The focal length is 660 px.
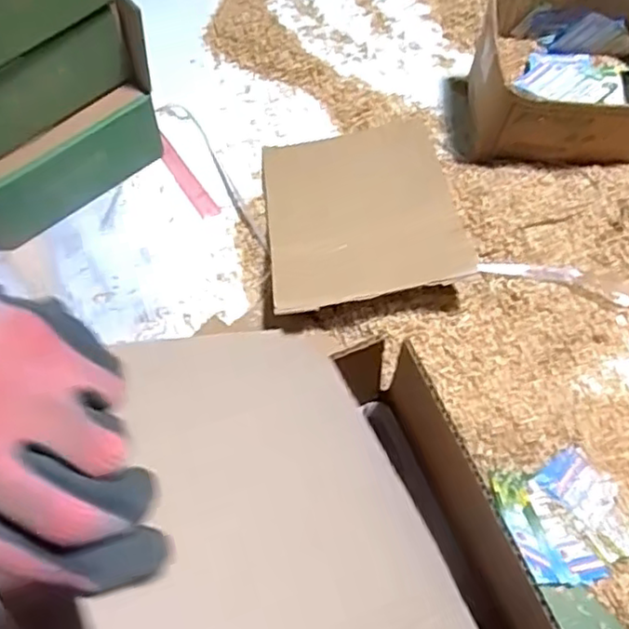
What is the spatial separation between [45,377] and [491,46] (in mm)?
606

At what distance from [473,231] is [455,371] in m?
0.15

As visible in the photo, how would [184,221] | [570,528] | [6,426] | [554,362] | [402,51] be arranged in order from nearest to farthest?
[6,426], [570,528], [554,362], [184,221], [402,51]

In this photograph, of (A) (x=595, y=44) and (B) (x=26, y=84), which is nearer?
(B) (x=26, y=84)

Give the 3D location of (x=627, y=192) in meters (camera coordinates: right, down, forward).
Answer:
(0.321, -0.126, 0.673)

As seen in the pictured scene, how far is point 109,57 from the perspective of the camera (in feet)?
2.01

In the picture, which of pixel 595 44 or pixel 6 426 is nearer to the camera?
pixel 6 426

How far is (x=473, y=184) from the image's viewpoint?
678 mm

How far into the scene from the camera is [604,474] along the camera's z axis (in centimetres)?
57.3

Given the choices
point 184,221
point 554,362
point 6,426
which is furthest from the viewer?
point 184,221

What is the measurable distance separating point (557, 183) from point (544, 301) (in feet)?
0.48

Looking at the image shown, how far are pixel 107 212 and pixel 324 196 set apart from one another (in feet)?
0.74

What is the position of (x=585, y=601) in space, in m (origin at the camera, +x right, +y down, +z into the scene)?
(0.204, 0.216, 0.507)

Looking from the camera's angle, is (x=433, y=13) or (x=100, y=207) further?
(x=433, y=13)

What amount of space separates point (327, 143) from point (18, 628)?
21.28 inches

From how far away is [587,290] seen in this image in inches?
25.16

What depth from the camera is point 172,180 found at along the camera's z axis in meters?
0.70

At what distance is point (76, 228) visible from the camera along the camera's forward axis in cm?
67.5

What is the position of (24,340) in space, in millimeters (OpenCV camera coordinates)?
(-96, 8, 218)

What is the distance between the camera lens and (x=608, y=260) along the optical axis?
0.66 meters

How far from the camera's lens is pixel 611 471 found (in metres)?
0.57

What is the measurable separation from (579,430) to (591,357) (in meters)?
0.08

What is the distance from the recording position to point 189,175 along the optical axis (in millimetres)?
719
